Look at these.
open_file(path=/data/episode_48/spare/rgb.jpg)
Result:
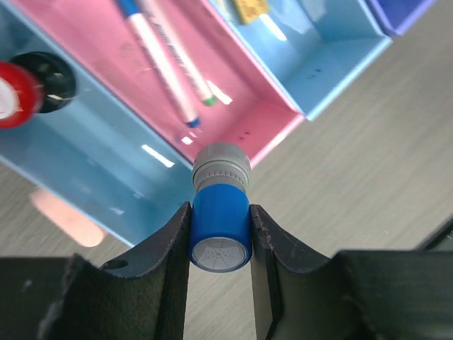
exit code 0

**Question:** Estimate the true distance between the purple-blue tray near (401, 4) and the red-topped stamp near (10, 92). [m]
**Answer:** Approximately 0.25 metres

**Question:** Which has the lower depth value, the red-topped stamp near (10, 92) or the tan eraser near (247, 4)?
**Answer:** The red-topped stamp

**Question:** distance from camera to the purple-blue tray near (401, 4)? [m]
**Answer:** Approximately 0.20 metres

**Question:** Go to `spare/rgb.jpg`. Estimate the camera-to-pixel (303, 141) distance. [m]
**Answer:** Approximately 0.28 metres

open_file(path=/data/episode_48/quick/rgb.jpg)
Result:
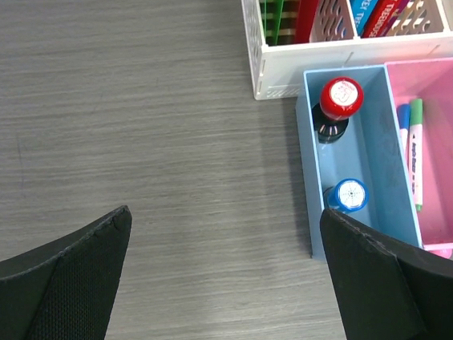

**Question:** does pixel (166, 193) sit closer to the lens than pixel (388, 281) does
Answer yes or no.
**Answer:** No

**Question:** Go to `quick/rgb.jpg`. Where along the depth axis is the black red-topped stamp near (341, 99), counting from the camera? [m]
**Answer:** Approximately 0.26 metres

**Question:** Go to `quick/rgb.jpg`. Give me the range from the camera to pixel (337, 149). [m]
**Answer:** Approximately 0.33 metres

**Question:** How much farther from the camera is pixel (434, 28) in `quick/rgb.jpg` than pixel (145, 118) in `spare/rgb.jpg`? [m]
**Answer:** 0.10 metres

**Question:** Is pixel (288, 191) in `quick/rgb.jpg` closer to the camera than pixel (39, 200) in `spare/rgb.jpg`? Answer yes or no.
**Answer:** No

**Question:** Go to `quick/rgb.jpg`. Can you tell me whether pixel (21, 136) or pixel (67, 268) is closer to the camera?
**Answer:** Pixel (67, 268)

